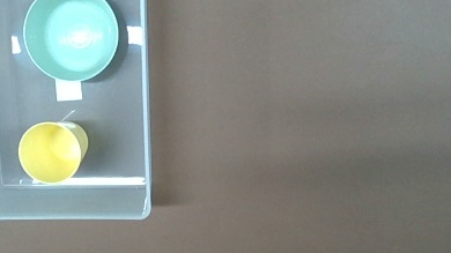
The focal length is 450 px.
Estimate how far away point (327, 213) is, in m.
0.622
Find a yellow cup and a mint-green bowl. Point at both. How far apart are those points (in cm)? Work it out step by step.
Yellow cup: pixel (50, 153), depth: about 57.1 cm
Mint-green bowl: pixel (72, 34), depth: about 60.2 cm
Gap across the image: about 16.0 cm
Depth gap = 60.2 - 57.1 = 3.1 cm
Distance = sqrt(gap across the image^2 + depth gap^2) = sqrt(16.0^2 + 3.1^2) = 16.3 cm
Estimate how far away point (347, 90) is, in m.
0.598
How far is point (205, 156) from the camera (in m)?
0.618
